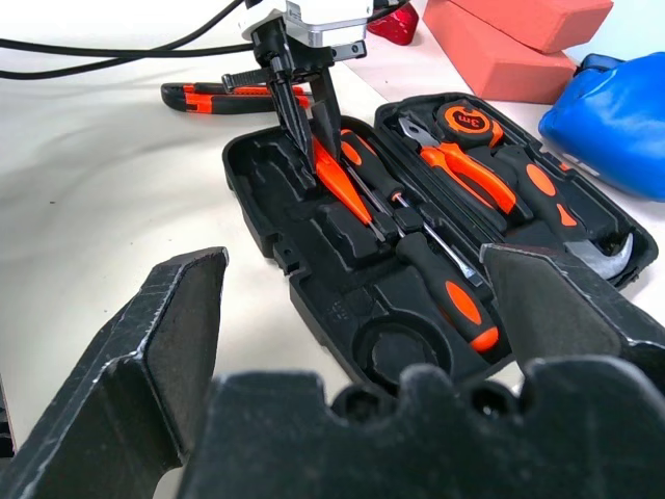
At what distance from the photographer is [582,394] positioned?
48 mm

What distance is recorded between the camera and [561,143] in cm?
38.5

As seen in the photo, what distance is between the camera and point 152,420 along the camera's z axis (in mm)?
62

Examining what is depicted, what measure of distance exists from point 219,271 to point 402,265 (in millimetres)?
195

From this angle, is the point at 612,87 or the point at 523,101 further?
the point at 523,101

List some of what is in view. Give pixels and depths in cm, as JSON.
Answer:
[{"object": "slim orange screwdriver", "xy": [341, 188], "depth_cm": 30.1}, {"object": "blue glove", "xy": [614, 114], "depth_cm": 34.9}, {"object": "pale counter", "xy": [94, 177], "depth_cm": 30.2}, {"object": "open black tool case", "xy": [313, 301], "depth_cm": 23.9}, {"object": "utility knife", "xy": [207, 100], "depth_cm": 36.5}]

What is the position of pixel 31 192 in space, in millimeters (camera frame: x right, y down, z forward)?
(-205, -37, 283)

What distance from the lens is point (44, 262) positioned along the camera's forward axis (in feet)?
0.82

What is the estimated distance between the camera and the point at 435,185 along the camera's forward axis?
0.32 m

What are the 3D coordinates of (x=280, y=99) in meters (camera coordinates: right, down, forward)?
(-0.035, -0.106, 0.298)

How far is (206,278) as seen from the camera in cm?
8.6

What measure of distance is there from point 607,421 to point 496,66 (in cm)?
48.2

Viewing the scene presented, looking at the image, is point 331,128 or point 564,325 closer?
point 564,325

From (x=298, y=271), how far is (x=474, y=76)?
1.164 feet

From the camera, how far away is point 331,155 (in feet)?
1.06

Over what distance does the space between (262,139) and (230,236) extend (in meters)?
0.09

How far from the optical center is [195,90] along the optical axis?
1.195 feet

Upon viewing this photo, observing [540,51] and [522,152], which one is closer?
[522,152]
